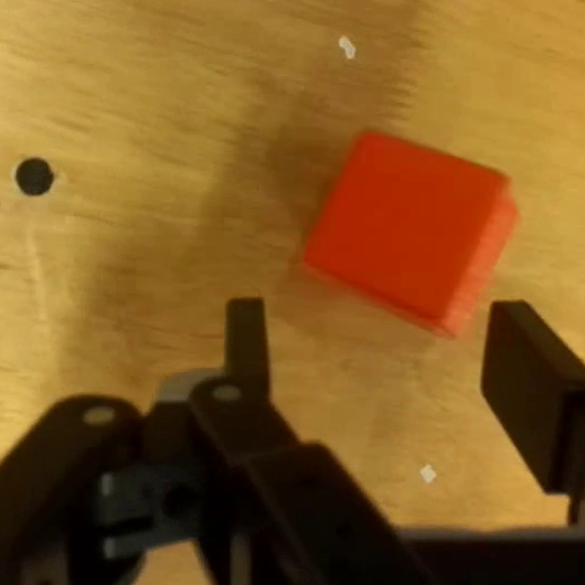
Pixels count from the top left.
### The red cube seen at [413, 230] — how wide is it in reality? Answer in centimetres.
4.3

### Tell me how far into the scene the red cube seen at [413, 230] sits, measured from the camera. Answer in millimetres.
186

